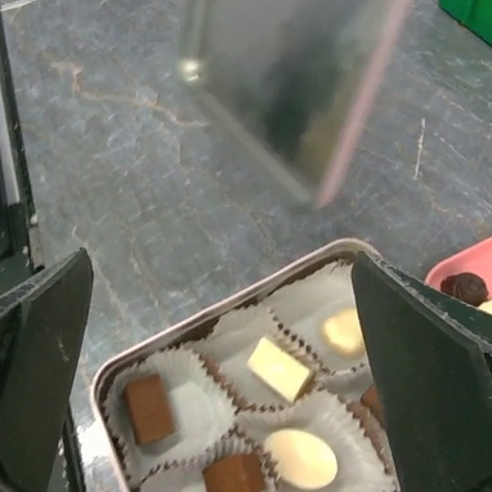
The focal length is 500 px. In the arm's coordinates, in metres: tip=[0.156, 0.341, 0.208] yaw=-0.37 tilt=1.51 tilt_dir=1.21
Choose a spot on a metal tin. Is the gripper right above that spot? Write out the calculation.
Metal tin: at (193, 327)
Going straight down, the gripper lands at: (240, 410)
Gap right in the picture ≈ -0.026 m
Gap up in the picture ≈ 0.043 m
Picture right, in the arm's axes = (cos(yaw), sin(yaw)) = (cos(-0.37), sin(-0.37)) = (0.932, -0.362)
Picture up, in the arm's axes = (-sin(yaw), cos(yaw)) = (0.362, 0.932)
Move = gap right × picture right + gap up × picture up = -0.026 × (0.932, -0.362) + 0.043 × (0.362, 0.932) = (-0.009, 0.049) m
Goal = tip + move = (0.156, 0.341) + (-0.009, 0.049) = (0.147, 0.390) m
Distance to move = √((-0.009)² + 0.049²) = 0.050 m
Lined up (within 0.02 m)? 0.050 ≥ 0.02, so no
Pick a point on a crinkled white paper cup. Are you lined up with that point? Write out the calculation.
Crinkled white paper cup: at (201, 407)
Going straight down, the gripper lands at: (240, 410)
Gap right in the picture ≈ -0.024 m
Gap up in the picture ≈ 0.007 m
Picture right, in the arm's axes = (cos(yaw), sin(yaw)) = (cos(-0.37), sin(-0.37)) = (0.932, -0.362)
Picture up, in the arm's axes = (-sin(yaw), cos(yaw)) = (0.362, 0.932)
Move = gap right × picture right + gap up × picture up = -0.024 × (0.932, -0.362) + 0.007 × (0.362, 0.932) = (-0.020, 0.015) m
Goal = tip + move = (0.156, 0.341) + (-0.020, 0.015) = (0.136, 0.356) m
Distance to move = √((-0.020)² + 0.015²) = 0.025 m
Lined up (within 0.02 m)? 0.025 ≥ 0.02, so no
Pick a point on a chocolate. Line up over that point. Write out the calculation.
Chocolate: at (144, 396)
Going straight down, the gripper lands at: (240, 410)
Gap right in the picture ≈ -0.056 m
Gap up in the picture ≈ 0.011 m
Picture right, in the arm's axes = (cos(yaw), sin(yaw)) = (cos(-0.37), sin(-0.37)) = (0.932, -0.362)
Picture up, in the arm's axes = (-sin(yaw), cos(yaw)) = (0.362, 0.932)
Move = gap right × picture right + gap up × picture up = -0.056 × (0.932, -0.362) + 0.011 × (0.362, 0.932) = (-0.048, 0.031) m
Goal = tip + move = (0.156, 0.341) + (-0.048, 0.031) = (0.108, 0.372) m
Distance to move = √((-0.048)² + 0.031²) = 0.057 m
Lined up already (within 0.02 m)? 0.057 ≥ 0.02, so no
